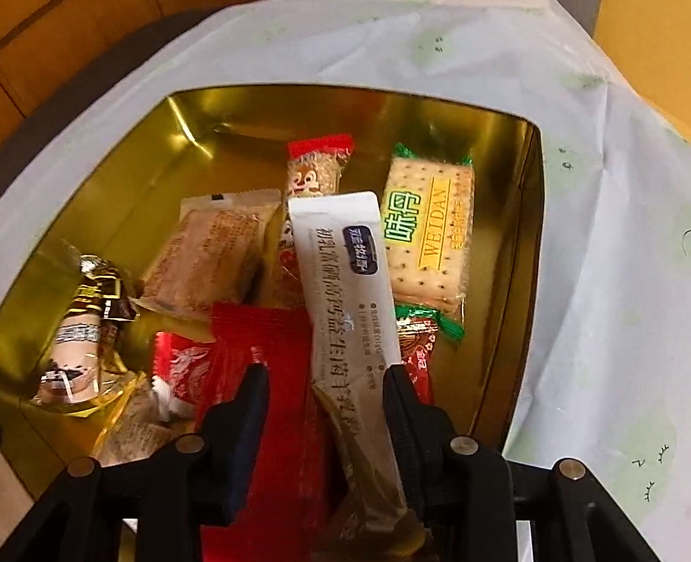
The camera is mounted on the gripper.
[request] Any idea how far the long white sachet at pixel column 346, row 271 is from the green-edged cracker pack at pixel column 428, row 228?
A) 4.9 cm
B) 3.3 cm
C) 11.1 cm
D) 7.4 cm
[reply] A)
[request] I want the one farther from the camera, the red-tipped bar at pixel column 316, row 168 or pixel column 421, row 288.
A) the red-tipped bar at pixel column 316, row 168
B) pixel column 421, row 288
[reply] A)
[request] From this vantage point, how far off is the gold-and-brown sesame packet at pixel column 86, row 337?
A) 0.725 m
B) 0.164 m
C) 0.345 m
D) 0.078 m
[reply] B)
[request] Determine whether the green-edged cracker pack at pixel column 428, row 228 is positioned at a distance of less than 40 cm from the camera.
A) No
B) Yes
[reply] B)
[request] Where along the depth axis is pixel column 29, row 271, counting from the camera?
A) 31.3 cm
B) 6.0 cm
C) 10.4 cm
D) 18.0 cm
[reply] D)
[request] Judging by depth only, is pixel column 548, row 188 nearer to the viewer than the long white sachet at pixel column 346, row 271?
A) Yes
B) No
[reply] B)
